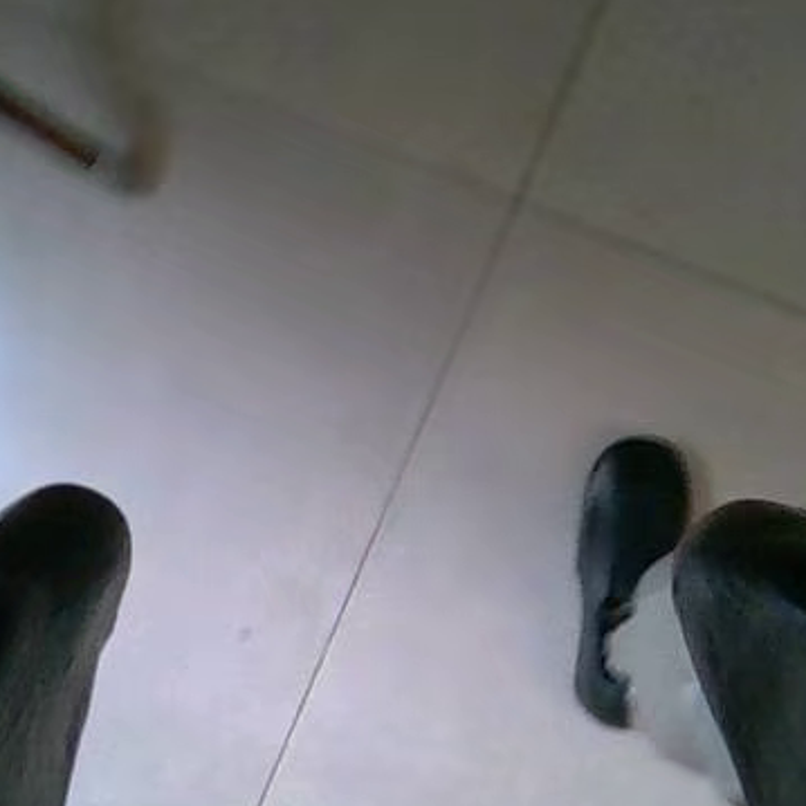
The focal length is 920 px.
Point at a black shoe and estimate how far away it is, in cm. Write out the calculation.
Location: (623, 562)
Endpoints: (585, 708), (652, 438)
Apparent span = √((652 - 585)² + (708 - 438)²) = 278 px
Actual span ≈ 18.6 cm
Distance from the camera = focal length · actual span / apparent span = 920 · 18.6 / 278 = 61.6 cm
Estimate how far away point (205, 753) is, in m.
0.673
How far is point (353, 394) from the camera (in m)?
0.635
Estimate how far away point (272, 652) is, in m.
0.659
